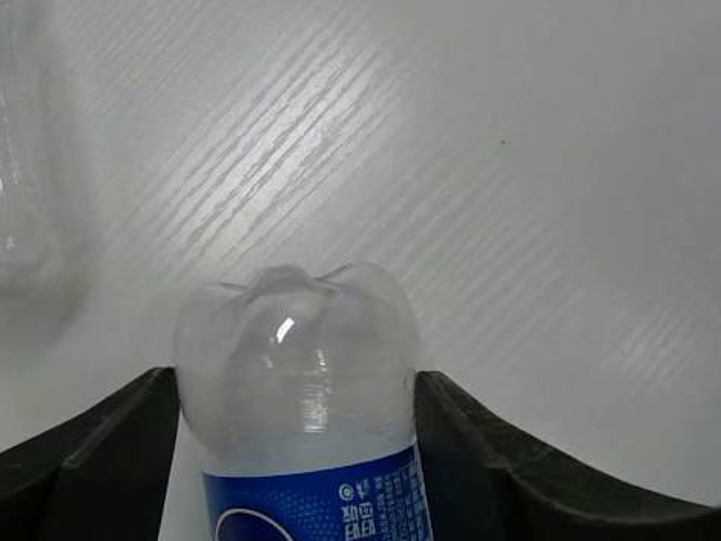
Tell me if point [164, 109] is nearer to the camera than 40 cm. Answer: yep
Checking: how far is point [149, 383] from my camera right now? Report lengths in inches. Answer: 5.0 in
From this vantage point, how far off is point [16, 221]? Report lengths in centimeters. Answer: 18.7 cm
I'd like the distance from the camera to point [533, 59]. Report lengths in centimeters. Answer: 19.8 cm
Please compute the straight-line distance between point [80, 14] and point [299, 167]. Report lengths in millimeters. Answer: 89 mm
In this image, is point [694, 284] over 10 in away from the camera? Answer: nope
